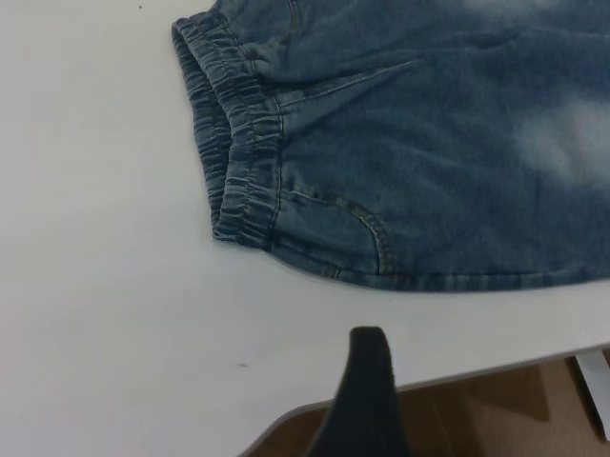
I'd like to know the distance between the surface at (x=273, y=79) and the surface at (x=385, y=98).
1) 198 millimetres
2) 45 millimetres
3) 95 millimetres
3)
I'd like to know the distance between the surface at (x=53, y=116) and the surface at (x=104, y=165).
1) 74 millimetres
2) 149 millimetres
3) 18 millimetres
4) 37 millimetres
1)
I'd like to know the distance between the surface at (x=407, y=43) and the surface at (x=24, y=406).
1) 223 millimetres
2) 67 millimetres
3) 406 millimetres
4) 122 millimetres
3)
